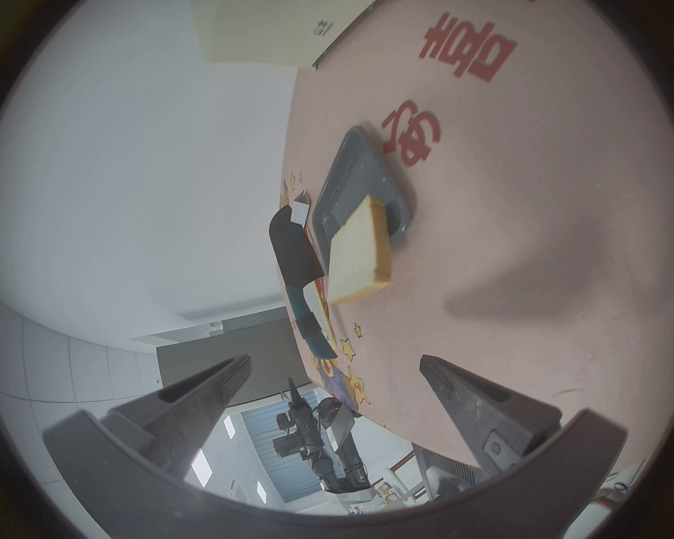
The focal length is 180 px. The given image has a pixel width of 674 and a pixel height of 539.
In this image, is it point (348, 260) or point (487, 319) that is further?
point (348, 260)

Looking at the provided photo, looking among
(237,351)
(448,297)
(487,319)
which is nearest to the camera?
(487,319)

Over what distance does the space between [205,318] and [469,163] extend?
1.749m

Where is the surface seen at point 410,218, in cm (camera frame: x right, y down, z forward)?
(5.0, -3.4, 11.6)

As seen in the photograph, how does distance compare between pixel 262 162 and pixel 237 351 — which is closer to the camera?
pixel 262 162

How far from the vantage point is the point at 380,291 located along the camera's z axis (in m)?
0.160

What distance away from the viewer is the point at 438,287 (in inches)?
4.05

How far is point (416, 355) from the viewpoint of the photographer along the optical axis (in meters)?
0.129

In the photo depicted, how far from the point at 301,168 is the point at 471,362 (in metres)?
0.346

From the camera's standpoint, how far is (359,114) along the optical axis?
13.5cm

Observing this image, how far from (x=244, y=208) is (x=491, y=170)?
2.000 ft

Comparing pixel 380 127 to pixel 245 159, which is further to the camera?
pixel 245 159

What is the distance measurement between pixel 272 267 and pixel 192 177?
0.635 metres

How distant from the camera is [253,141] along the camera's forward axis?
0.348 m

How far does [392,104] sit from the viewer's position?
101 millimetres

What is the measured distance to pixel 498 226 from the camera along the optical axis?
0.065m

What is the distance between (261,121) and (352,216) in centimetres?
36.3

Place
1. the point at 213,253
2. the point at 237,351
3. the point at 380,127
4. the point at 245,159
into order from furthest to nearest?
the point at 237,351, the point at 213,253, the point at 245,159, the point at 380,127

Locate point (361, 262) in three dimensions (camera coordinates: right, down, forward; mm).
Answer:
(17, -5, 130)

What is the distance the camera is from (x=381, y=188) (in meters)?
0.134

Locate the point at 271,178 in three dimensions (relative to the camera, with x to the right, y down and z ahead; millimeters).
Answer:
(-183, -256, 466)

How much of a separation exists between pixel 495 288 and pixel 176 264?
3.034ft

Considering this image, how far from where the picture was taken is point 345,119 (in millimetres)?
155
